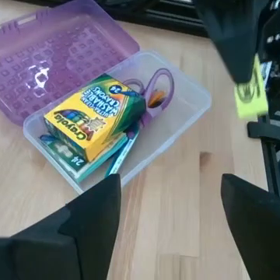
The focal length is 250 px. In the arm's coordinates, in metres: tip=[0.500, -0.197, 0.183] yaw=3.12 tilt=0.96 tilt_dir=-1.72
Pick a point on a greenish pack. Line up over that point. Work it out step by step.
Greenish pack: pixel (64, 152)
Where the gripper would land: (130, 258)
Error right in the image ≈ -0.079 m
Error up in the image ≈ 0.100 m
Image right, in the arm's axes = (cos(yaw), sin(yaw)) = (cos(3.12), sin(3.12)) = (-1.000, 0.022)
Image up, in the arm's axes = (-sin(yaw), cos(yaw)) = (-0.022, -1.000)
Move = error right × image right + error up × image up = -0.079 × (-1.000, 0.022) + 0.100 × (-0.022, -1.000) = (0.077, -0.102) m
Goal = tip + move = (0.500, -0.197) + (0.077, -0.102) = (0.577, -0.299) m
Length of the move = √(0.077² + (-0.102)²) = 0.128 m
Lined up before the move (within 0.02 m)? 0.128 ≥ 0.02, so no
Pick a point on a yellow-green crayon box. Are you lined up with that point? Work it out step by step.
Yellow-green crayon box: pixel (93, 117)
Where the gripper would land: (130, 258)
Error right in the image ≈ -0.053 m
Error up in the image ≈ 0.140 m
Image right, in the arm's axes = (cos(yaw), sin(yaw)) = (cos(3.12), sin(3.12)) = (-1.000, 0.022)
Image up, in the arm's axes = (-sin(yaw), cos(yaw)) = (-0.022, -1.000)
Move = error right × image right + error up × image up = -0.053 × (-1.000, 0.022) + 0.140 × (-0.022, -1.000) = (0.050, -0.141) m
Goal = tip + move = (0.500, -0.197) + (0.050, -0.141) = (0.550, -0.338) m
Length of the move = √(0.050² + (-0.141)²) = 0.150 m
Lined up (within 0.02 m)? 0.150 ≥ 0.02, so no
